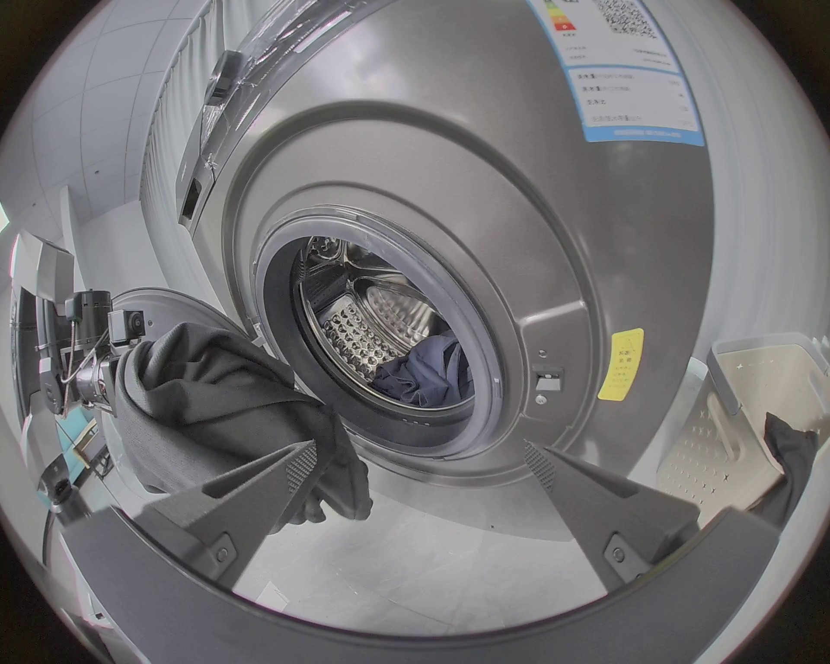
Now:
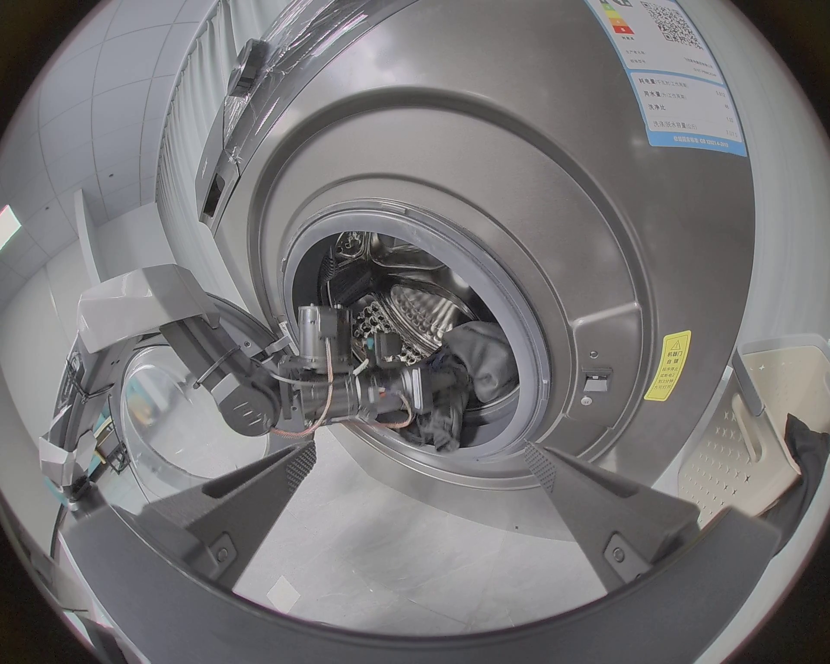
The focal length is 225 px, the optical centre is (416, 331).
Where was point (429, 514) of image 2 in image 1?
[406, 514]
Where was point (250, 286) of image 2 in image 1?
[226, 287]
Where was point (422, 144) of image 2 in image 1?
[373, 154]
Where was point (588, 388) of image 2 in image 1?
[540, 387]
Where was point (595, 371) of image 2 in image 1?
[546, 370]
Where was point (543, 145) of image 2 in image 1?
[481, 151]
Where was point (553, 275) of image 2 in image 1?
[497, 277]
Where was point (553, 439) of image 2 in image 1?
[515, 438]
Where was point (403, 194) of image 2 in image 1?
[358, 201]
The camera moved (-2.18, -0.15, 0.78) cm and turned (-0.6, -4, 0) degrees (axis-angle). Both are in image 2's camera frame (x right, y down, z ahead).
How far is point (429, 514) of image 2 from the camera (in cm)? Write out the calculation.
In image 1: (406, 514)
Lens distortion: too large to triangulate
Depth by eye ≈ 46.8 cm
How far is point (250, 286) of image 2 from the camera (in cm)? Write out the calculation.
In image 1: (226, 287)
Lens distortion: too large to triangulate
Depth by eye ≈ 30.3 cm
